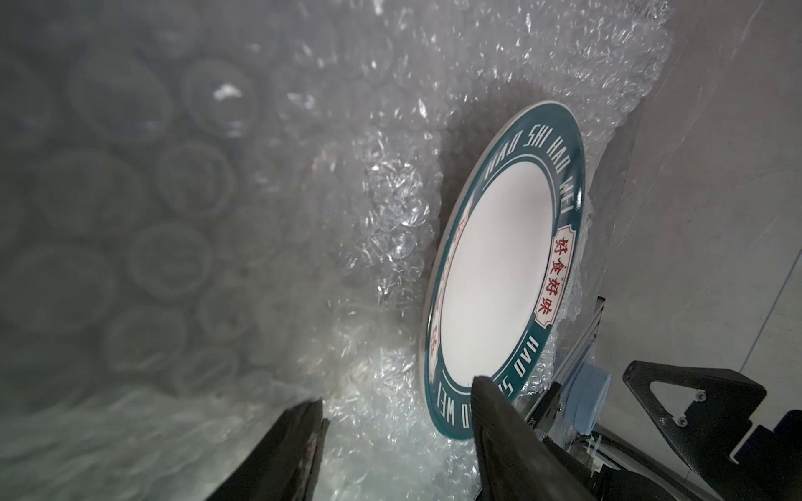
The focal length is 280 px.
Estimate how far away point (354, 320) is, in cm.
10.1
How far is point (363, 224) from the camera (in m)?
0.094
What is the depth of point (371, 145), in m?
0.087
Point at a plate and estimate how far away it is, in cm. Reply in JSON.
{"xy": [505, 253], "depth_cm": 16.9}
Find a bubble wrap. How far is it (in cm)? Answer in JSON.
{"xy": [240, 150], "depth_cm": 6.5}
